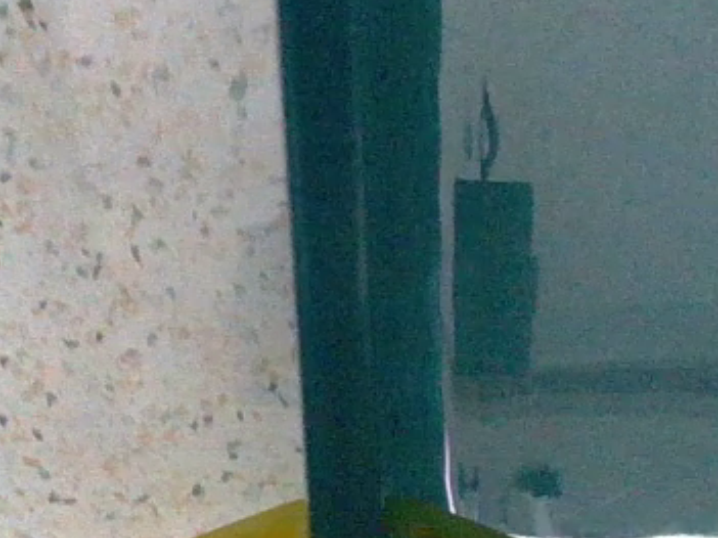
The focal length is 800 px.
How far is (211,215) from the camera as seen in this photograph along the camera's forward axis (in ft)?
0.434

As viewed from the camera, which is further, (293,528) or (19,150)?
(19,150)

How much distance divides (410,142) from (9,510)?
10.0cm

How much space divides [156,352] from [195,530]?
0.034 meters

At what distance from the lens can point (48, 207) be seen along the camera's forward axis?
13.3cm

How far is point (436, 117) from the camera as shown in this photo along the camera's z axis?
0.119 meters

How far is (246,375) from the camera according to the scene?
13.8cm

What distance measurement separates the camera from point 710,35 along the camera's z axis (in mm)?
116

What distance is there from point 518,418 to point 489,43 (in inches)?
2.37

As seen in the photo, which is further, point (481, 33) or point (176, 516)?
point (176, 516)

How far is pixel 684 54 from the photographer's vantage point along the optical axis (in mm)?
117

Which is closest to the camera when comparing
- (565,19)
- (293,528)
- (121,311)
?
(293,528)

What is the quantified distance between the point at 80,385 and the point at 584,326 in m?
0.087

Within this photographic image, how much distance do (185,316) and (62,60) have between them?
0.153ft

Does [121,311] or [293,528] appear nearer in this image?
[293,528]

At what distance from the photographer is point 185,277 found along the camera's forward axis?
13.5cm

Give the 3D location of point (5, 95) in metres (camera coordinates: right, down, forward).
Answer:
(-0.058, -0.029, 0.129)

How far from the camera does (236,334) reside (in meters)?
0.137

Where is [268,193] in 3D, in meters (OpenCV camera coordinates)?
(-0.015, -0.013, 0.131)

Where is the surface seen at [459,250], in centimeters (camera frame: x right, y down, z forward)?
(1.6, -0.3, 12.5)

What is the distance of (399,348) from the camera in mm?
129

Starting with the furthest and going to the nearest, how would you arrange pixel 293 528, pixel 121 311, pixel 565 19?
pixel 121 311 → pixel 565 19 → pixel 293 528

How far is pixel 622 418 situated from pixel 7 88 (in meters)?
0.115
